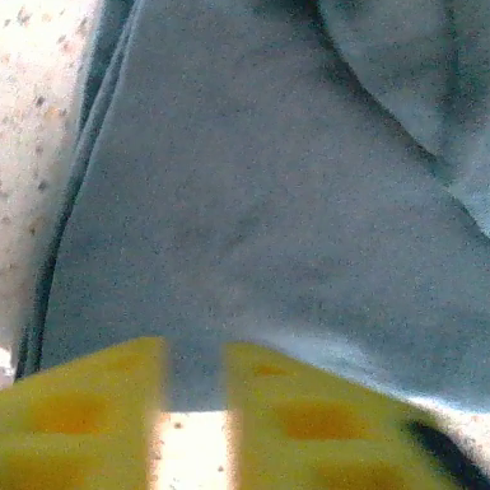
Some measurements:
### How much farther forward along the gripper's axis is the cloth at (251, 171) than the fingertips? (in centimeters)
5.8

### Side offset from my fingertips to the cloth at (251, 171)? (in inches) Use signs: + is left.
-0.6

